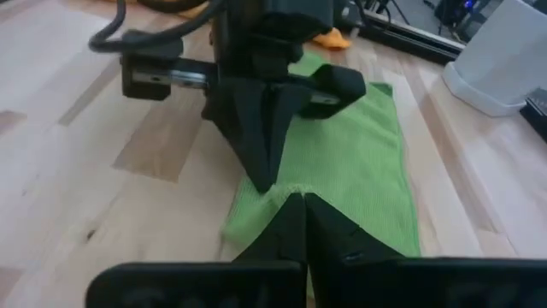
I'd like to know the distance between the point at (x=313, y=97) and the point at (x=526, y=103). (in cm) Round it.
roughly 45 cm
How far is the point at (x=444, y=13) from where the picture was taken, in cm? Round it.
I'd estimate 344 cm.
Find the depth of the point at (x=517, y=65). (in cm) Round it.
The camera is 38 cm from the point at (x=517, y=65).
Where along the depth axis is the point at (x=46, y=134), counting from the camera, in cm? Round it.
About 19 cm.
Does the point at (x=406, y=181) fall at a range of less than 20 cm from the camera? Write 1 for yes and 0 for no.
0
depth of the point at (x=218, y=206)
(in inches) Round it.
Approximately 8 in.
